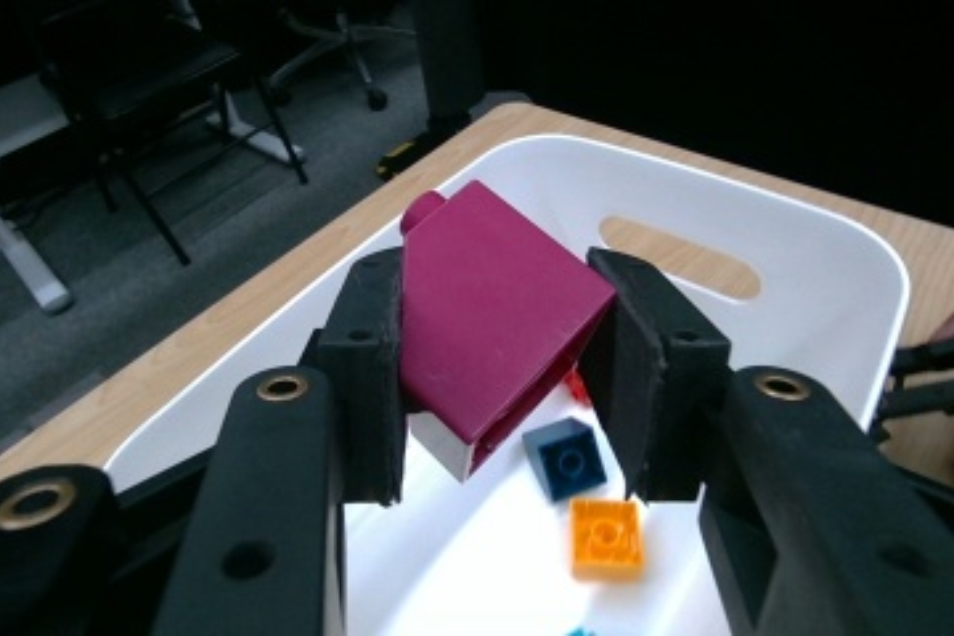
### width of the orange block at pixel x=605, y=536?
0.032 m

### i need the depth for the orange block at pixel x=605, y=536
0.274 m

